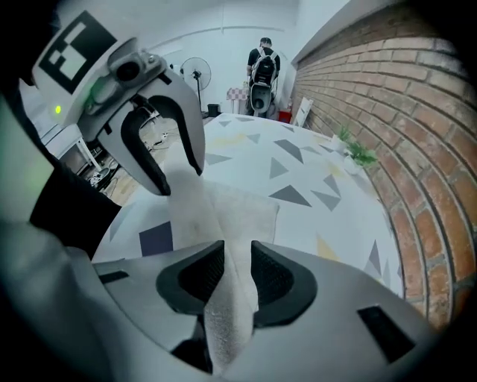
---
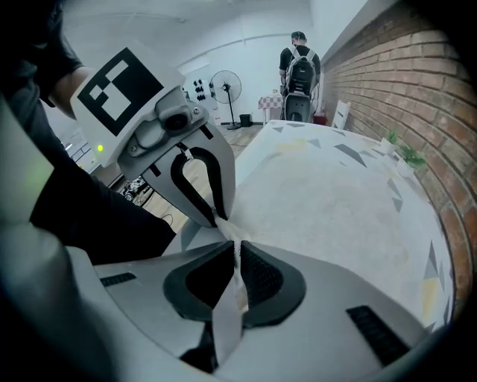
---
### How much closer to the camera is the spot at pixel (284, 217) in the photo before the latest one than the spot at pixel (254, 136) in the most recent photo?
78.4 in

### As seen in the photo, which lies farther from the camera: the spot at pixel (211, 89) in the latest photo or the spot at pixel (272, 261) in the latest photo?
the spot at pixel (211, 89) in the latest photo

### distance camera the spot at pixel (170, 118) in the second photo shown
2.7 in

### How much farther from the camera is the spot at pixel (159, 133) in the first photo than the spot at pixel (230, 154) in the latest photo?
67.3 in

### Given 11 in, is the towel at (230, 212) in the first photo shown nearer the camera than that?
yes

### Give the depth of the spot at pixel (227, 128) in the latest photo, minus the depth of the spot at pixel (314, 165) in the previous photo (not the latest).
95.4 in

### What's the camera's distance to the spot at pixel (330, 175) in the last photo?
7.4 in

